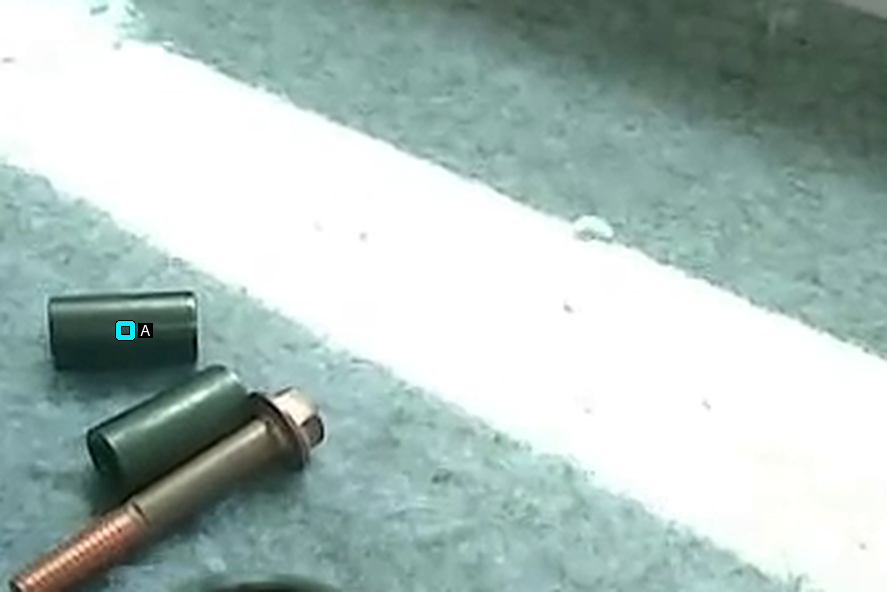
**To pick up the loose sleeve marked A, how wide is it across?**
0.018 metres

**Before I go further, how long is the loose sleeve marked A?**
0.034 metres

